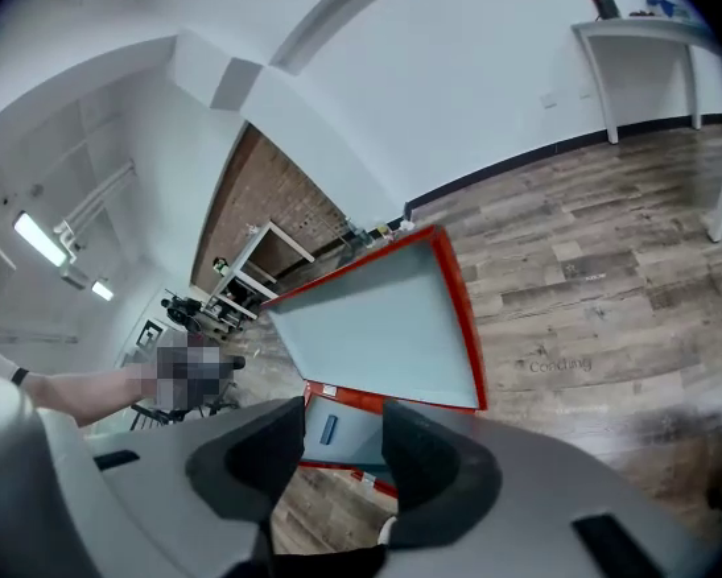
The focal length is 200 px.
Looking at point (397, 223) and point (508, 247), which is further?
point (397, 223)

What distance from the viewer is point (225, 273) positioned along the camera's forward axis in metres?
2.32

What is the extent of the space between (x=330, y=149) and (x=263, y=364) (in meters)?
1.93

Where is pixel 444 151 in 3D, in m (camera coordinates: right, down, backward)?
(0.580, -0.947, -1.191)

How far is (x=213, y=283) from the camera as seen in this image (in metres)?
3.85

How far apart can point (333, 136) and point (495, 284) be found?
1272 mm

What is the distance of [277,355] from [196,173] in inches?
82.28

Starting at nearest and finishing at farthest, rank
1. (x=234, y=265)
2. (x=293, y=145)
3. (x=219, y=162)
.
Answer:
1. (x=293, y=145)
2. (x=219, y=162)
3. (x=234, y=265)

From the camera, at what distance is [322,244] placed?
2.24m

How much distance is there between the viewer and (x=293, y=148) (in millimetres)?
1222

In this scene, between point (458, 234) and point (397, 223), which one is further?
point (397, 223)

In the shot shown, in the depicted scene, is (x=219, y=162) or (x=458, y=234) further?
(x=219, y=162)

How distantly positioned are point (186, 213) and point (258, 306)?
1.76 meters

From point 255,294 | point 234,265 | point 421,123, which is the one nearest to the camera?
point 421,123

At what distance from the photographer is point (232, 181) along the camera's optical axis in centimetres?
171.3

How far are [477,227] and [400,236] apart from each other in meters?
0.57

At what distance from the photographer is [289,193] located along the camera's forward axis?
176.4 cm

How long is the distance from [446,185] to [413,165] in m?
0.29

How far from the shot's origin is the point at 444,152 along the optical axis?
3.923 ft

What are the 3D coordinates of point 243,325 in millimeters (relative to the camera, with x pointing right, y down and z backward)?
(-2022, 614, -3060)

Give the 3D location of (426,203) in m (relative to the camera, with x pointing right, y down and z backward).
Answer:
(0.539, -0.692, -1.538)

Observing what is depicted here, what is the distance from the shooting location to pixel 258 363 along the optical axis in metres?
1.84

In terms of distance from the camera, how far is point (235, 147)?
4.360 feet
